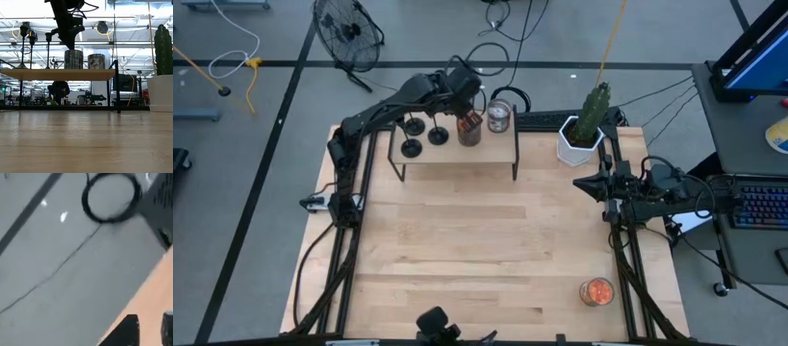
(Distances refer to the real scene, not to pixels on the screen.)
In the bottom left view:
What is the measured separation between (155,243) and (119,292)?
269mm

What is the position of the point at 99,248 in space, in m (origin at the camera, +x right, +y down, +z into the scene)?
(0.063, -0.050, 1.340)

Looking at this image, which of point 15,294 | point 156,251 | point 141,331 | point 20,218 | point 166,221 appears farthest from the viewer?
point 20,218

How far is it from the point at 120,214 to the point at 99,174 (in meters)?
0.232

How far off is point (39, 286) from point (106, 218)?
0.477 metres

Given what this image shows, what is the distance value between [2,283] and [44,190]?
0.553 meters

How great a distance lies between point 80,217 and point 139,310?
1.246 meters

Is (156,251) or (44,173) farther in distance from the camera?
(44,173)

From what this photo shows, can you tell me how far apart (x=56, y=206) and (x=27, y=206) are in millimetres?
199

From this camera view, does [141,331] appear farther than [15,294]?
No

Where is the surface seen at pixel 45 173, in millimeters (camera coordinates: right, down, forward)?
(-224, -481, 1639)

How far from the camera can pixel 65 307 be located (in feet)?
4.373

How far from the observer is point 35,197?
5.320ft

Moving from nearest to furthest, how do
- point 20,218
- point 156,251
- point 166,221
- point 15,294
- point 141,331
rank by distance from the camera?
point 141,331
point 166,221
point 156,251
point 15,294
point 20,218

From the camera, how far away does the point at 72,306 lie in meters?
1.318

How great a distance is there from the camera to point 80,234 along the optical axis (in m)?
1.408

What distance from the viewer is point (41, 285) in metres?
1.430

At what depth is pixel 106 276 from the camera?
1.283 m

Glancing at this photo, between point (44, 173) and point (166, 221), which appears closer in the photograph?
point (166, 221)

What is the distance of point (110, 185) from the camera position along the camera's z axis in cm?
138.1

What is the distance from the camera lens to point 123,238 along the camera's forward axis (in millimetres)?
1297

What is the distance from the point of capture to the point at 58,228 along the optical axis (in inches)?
58.30

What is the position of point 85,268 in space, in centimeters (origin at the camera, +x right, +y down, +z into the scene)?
(-0.2, 4.4, 134.4)
